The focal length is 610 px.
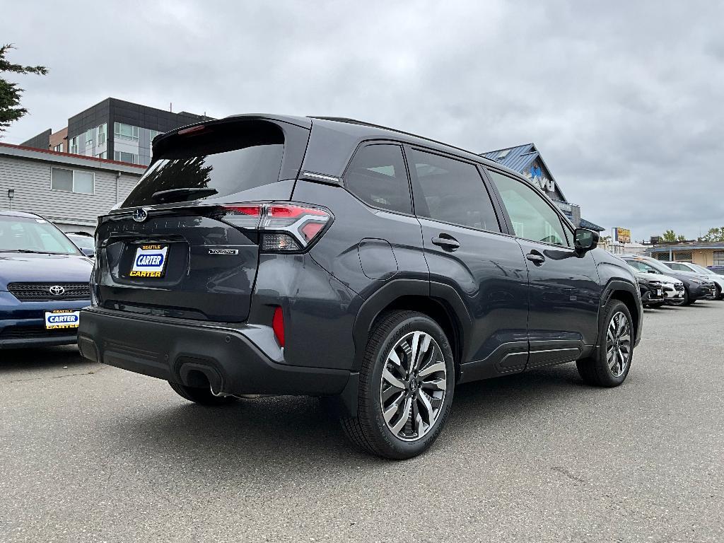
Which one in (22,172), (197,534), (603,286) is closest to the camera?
(197,534)

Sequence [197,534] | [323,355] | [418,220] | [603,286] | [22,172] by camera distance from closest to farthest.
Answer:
[197,534] < [323,355] < [418,220] < [603,286] < [22,172]

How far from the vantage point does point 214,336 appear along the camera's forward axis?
2.75 metres

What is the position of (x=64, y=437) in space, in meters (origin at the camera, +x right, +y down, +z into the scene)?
(-1.77, 0.99, 3.60)

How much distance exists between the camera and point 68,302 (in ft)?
19.0

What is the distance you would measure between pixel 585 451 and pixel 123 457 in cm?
257

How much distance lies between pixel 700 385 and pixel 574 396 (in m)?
1.42

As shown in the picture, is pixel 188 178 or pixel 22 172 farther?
pixel 22 172

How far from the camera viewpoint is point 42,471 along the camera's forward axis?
301cm

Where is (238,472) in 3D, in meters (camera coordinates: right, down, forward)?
(-0.62, 1.01, 3.03)

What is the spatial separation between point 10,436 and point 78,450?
57 centimetres

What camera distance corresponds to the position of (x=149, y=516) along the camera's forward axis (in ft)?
8.26

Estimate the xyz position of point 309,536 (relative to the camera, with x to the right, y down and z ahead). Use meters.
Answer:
(-0.20, 1.03, 2.36)

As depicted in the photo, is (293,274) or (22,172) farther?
(22,172)

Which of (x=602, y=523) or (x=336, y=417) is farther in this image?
(x=336, y=417)

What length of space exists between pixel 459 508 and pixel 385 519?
344 millimetres

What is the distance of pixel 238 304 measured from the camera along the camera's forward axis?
2.79 metres

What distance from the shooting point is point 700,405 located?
466cm

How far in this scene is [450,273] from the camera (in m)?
3.47

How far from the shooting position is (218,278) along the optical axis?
9.37 feet

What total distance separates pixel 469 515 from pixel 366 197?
63.5 inches

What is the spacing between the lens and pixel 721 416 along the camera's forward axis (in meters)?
4.35

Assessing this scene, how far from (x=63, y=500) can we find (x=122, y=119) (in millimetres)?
62393
